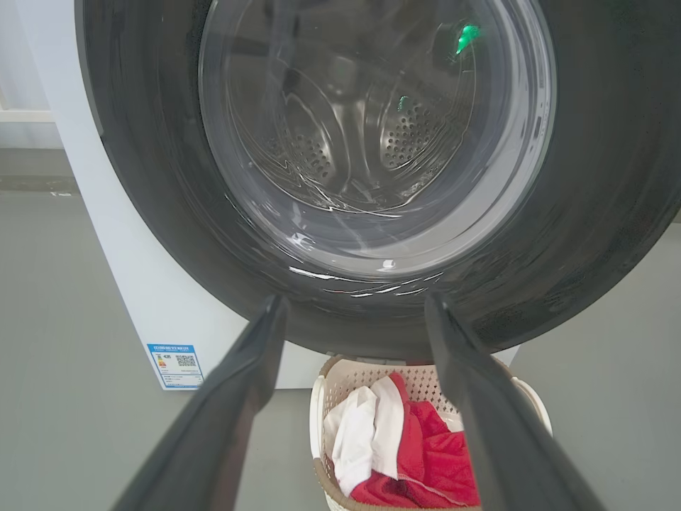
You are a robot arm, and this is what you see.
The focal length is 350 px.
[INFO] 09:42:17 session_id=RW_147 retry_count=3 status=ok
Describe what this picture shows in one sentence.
Two dark gripper fingers reach in front of a white washing machine with a large dark round door, above a basket holding red and white fabric on a grey floor.
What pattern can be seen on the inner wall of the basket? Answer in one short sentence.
The inner wall of the basket is dotted with small holes.
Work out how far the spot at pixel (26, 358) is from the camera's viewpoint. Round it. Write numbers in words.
Fifty-seven centimetres
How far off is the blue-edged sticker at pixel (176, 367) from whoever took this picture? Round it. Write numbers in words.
Fifty-one centimetres
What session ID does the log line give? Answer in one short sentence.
The session ID is RW_147.
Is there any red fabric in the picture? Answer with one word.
Yes
